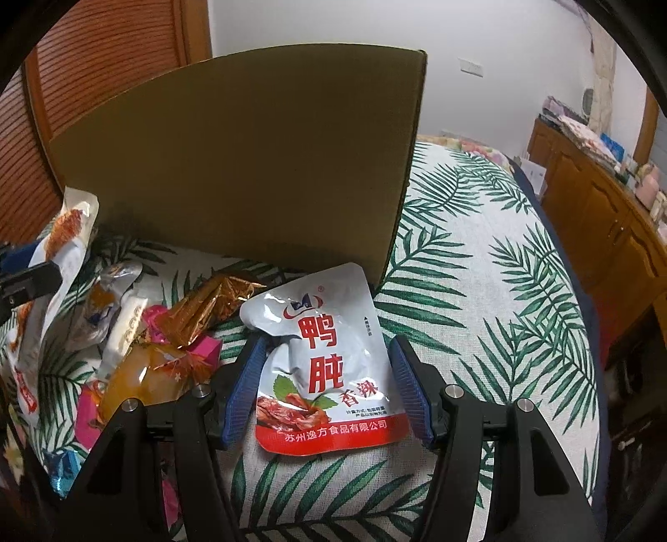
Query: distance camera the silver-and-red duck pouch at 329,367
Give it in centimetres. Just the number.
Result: 10.6
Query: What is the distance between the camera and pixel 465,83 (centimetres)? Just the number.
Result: 122.5
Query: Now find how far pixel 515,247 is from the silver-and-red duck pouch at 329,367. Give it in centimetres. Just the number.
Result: 18.5
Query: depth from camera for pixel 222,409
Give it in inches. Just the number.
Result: 2.7
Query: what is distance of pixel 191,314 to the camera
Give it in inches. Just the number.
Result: 4.6
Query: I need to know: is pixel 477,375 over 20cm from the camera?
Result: No.
